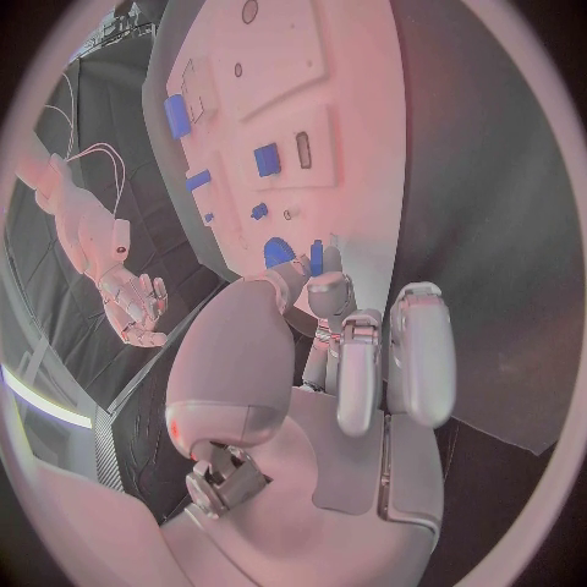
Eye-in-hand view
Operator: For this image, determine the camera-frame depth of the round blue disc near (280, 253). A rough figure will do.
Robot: 19 centimeters
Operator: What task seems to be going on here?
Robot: Handling or assembling small parts
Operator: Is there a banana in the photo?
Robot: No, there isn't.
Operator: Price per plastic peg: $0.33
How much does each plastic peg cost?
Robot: $0.33
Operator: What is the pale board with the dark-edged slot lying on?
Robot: The board with the slot is on the pale table.
